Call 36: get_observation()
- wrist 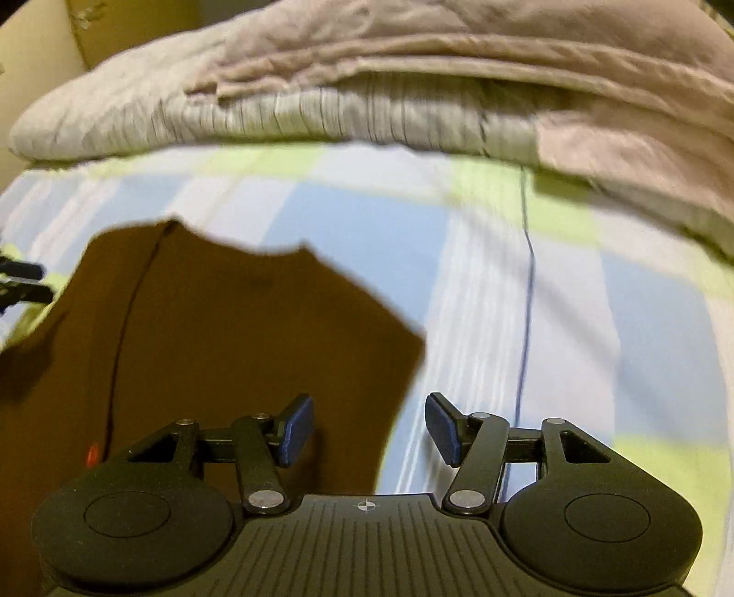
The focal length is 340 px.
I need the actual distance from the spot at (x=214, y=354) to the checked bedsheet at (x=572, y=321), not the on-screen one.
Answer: Around 255 mm, point to point.
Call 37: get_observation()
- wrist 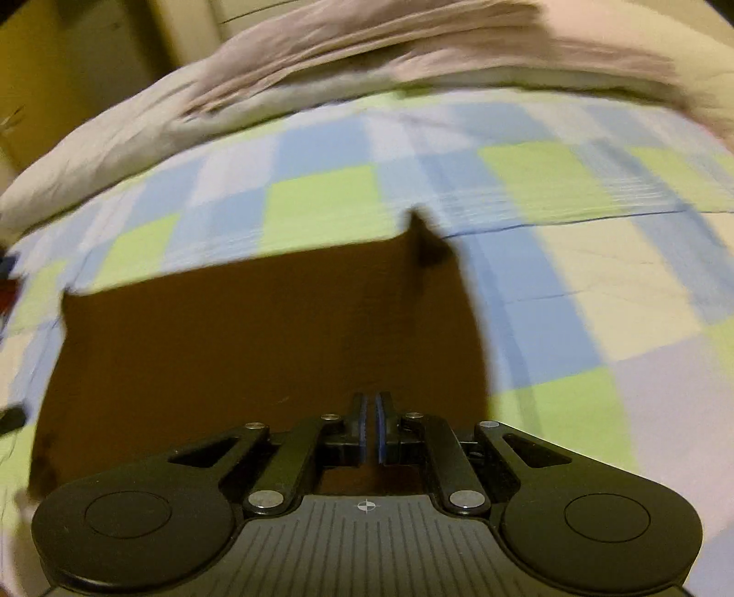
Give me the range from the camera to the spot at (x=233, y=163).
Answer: Looks like 481 mm.
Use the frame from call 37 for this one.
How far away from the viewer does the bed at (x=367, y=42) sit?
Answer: Estimated at 475 mm.
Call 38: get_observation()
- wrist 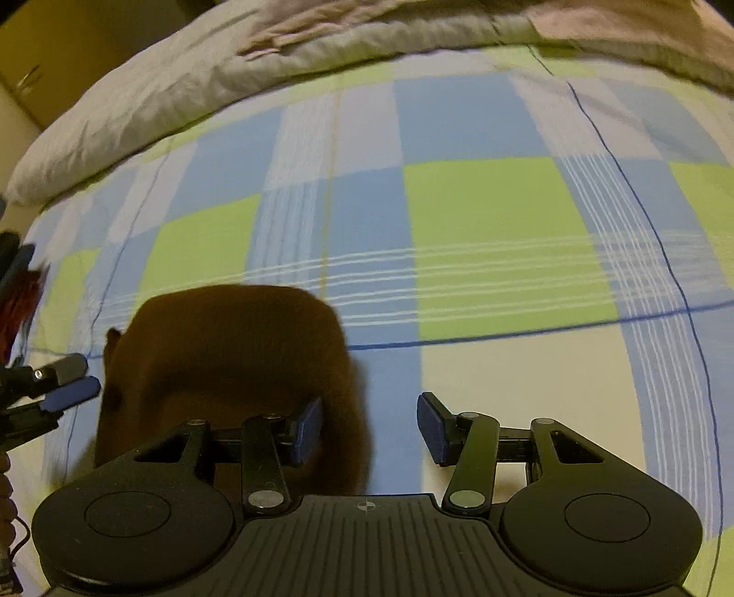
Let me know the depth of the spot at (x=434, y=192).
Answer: Roughly 268 mm.
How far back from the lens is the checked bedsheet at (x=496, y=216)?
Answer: That's 246 mm.
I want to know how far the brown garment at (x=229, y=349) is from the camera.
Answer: Somewhere near 173 mm.
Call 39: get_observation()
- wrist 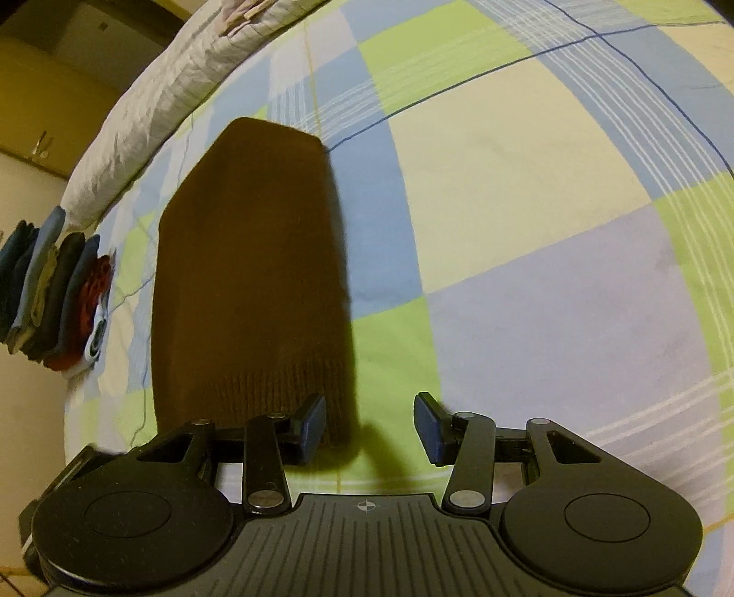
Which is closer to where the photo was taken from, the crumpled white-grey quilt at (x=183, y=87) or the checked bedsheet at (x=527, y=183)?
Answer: That's the checked bedsheet.
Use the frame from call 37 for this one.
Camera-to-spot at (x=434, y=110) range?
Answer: About 473 mm.
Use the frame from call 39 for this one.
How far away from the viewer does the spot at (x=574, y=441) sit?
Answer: It's roughly 75 mm from the lens.
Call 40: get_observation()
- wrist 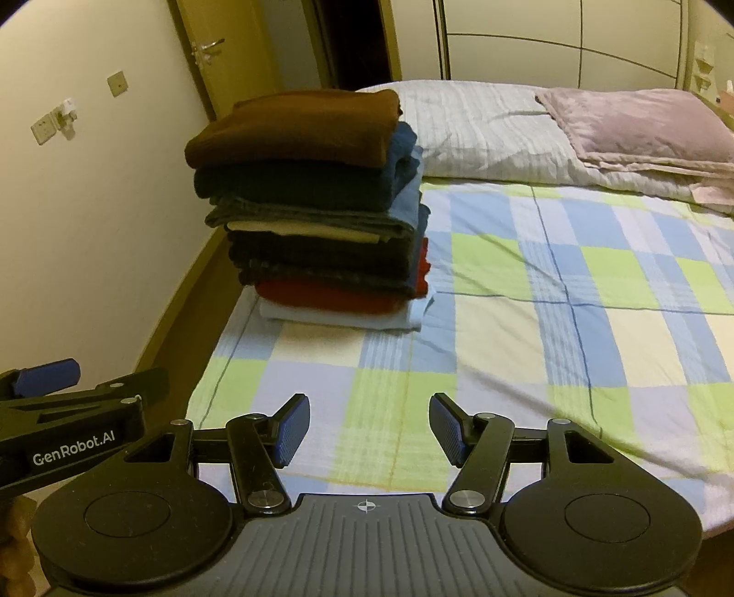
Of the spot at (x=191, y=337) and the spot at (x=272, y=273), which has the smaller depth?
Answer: The spot at (x=272, y=273).
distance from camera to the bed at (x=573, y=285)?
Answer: Depth: 558 mm.
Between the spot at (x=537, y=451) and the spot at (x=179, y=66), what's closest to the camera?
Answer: The spot at (x=537, y=451) is closer.
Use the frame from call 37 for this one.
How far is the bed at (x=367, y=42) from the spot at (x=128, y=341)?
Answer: Around 609 mm.
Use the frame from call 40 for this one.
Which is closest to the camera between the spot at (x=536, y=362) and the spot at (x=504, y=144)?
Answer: I'd say the spot at (x=536, y=362).
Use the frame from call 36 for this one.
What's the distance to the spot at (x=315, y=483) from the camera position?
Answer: Its depth is about 175 mm.
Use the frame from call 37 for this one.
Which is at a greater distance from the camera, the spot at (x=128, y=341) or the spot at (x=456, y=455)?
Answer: It would be the spot at (x=128, y=341).
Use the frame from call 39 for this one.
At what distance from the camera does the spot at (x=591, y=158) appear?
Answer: It's about 160 mm away.
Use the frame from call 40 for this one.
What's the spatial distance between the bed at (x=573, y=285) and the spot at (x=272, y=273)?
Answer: 531 mm
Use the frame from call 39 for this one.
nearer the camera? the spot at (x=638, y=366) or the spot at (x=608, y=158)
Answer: The spot at (x=638, y=366) sits closer.
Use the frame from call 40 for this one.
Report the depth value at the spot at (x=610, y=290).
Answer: That's 538 mm.
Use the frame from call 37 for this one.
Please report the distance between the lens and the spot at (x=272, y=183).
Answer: Maybe 418 mm.
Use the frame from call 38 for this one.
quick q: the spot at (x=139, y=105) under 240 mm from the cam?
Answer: No
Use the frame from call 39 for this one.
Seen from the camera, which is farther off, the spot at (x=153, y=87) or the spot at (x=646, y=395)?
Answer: The spot at (x=153, y=87) sits farther back.
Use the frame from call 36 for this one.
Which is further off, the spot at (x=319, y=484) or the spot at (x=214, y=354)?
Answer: Probably the spot at (x=214, y=354).
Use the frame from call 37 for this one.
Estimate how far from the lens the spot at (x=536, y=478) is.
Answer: 61 mm, roughly.
